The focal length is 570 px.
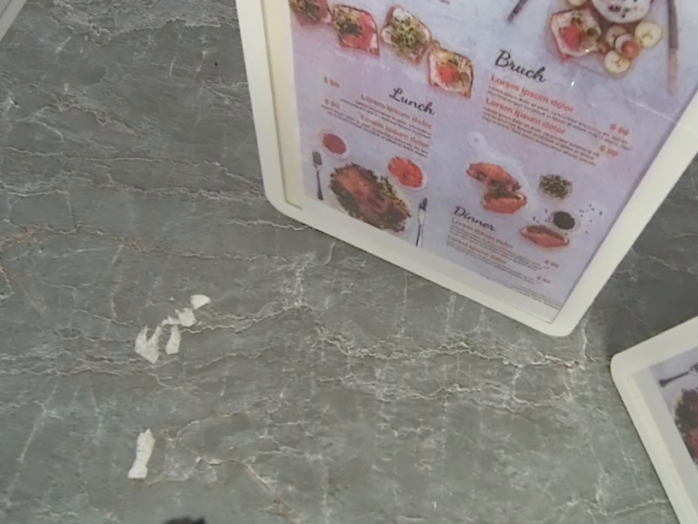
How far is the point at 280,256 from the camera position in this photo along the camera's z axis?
0.311 metres

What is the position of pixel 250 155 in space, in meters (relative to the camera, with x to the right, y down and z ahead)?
(-0.050, -0.055, 0.329)

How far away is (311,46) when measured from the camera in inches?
8.48

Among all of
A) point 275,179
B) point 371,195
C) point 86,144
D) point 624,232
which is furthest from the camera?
point 86,144

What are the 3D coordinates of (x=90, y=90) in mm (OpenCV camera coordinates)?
(-137, -90, 350)

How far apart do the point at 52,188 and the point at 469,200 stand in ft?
0.736

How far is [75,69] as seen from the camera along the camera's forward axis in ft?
1.166

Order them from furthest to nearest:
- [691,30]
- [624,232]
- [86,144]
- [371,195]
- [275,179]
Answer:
[86,144]
[275,179]
[371,195]
[624,232]
[691,30]

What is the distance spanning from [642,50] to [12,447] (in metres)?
0.306

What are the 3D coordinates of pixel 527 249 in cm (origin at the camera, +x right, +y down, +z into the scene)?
(7.8, -0.5, 23.9)

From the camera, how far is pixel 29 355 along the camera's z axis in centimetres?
31.3

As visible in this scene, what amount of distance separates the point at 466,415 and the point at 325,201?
4.67 inches

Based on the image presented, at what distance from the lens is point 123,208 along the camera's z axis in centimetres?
32.8

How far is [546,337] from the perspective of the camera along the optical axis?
0.282 metres

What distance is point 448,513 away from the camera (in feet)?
0.875

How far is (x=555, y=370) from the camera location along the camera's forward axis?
0.908 ft

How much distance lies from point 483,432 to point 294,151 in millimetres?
152

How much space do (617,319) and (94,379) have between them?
256 mm

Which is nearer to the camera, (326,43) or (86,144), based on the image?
(326,43)

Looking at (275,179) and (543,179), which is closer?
(543,179)

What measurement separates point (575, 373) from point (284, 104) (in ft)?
0.598

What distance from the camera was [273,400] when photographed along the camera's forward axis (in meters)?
0.291

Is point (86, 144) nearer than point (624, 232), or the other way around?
point (624, 232)
